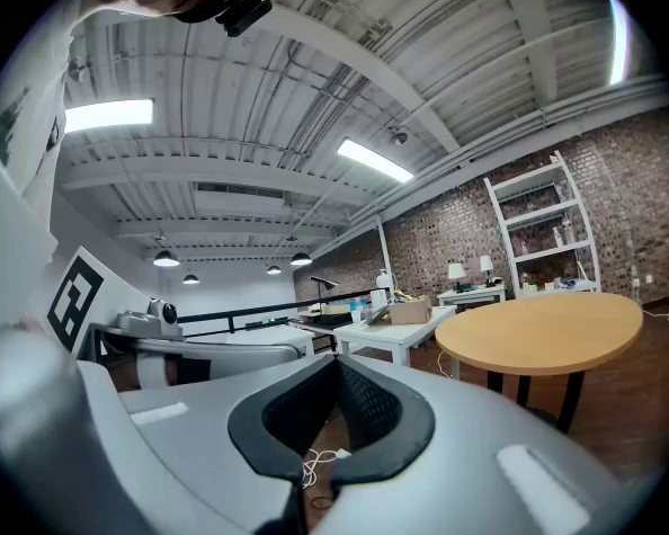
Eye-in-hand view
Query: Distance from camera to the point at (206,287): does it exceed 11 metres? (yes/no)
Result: No
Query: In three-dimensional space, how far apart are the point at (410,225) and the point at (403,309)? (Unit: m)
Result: 2.52 metres
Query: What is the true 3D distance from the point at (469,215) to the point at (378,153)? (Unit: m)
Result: 1.70 metres
